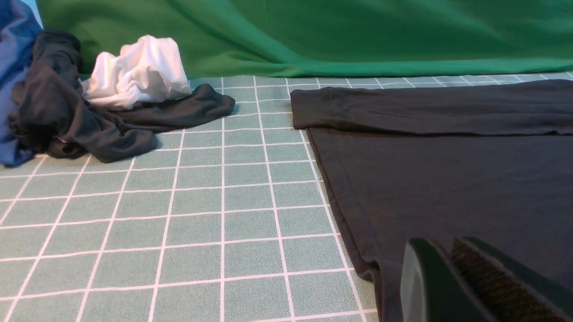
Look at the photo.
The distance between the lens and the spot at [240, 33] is 60 centimetres.
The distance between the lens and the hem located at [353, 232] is 34 centimetres.
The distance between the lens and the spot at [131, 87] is 47 centimetres.
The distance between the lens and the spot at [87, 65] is 61 centimetres.
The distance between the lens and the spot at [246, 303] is 28 centimetres.
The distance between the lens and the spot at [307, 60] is 63 centimetres.
